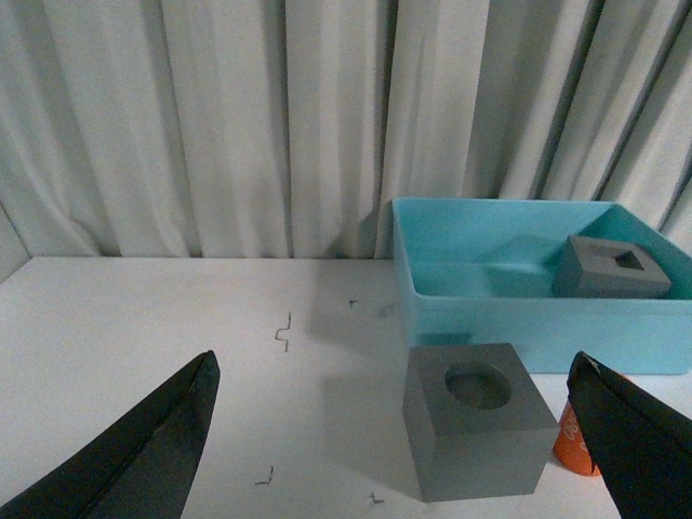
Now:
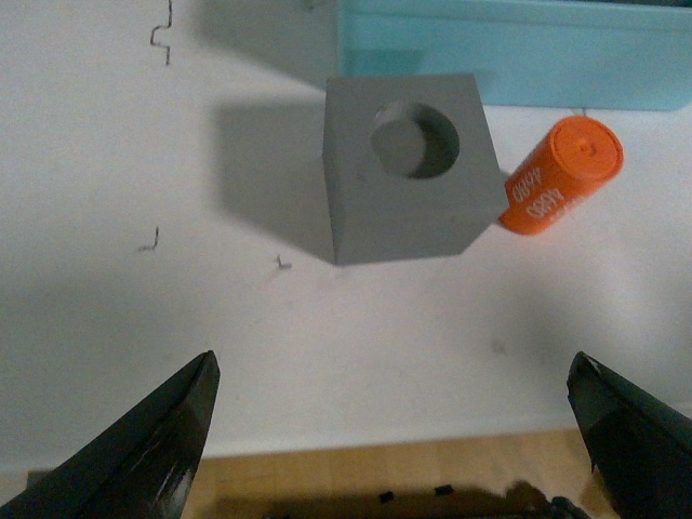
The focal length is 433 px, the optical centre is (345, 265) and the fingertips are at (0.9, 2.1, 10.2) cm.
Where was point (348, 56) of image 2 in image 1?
[419, 338]
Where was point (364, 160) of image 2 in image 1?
[444, 397]
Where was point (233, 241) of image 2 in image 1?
[334, 479]
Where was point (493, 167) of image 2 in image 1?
[540, 401]
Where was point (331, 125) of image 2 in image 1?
[415, 377]
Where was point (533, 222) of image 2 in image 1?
[588, 457]
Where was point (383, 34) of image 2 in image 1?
[441, 323]
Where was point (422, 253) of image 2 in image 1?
[500, 487]
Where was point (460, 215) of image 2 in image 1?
[524, 435]
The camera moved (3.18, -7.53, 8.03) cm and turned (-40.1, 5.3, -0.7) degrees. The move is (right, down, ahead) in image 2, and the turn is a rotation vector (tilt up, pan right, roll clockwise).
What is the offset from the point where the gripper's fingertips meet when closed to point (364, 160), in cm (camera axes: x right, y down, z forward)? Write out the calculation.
Same point in image 1: (444, 397)
Lens distortion: small
Without the rotation = (444, 397) rotated by (40.1, -5.3, 0.7) degrees = (404, 81)
Disparity in y = 81 − 160 = -79 px
Pixels from centre = 81 − 265 = -184 px
Depth = (focal length × move down − pixels from centre × move ahead) ÷ disparity = (433 × (-7.53) − (-184) × 8.03) ÷ (-79) = (-3260.49 − (-1477.52)) ÷ (-79) = -1782.97 ÷ (-79) = 22.6 cm
Right of the camera = (x − centre x) × depth ÷ focal length = (364 − 345) × 22.6 ÷ 433 = 1.0 cm
Down from the camera = (y − centre y) × depth ÷ focal length = (160 − 265) × 22.6 ÷ 433 = -5.5 cm
Offset = (right, down, depth) − fingertips = (1.0, -5.5, 22.6) − (0.9, 2.1, 10.2) = (0.1, -7.6, 12.4) cm
Between the fingers? no
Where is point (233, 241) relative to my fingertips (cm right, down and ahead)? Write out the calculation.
Same point in image 1: (334, 479)
Lens distortion: small
Without the rotation = (334, 479) rotated by (40.1, -5.3, 0.7) degrees = (294, 158)
Disparity in y = 158 − 241 = -83 px
Pixels from centre = 158 − 265 = -107 px
Depth = (focal length × move down − pixels from centre × move ahead) ÷ disparity = (433 × (-7.53) − (-107) × 8.03) ÷ (-83) = (-3260.49 − (-859.21)) ÷ (-83) = -2401.28 ÷ (-83) = 28.9 cm
Right of the camera = (x − centre x) × depth ÷ focal length = (233 − 345) × 28.9 ÷ 433 = -7.5 cm
Down from the camera = (y − centre y) × depth ÷ focal length = (241 − 265) × 28.9 ÷ 433 = -1.6 cm
Offset = (right, down, depth) − fingertips = (-7.5, -1.6, 28.9) − (0.9, 2.1, 10.2) = (-8.4, -3.7, 18.7) cm
Between the fingers? no
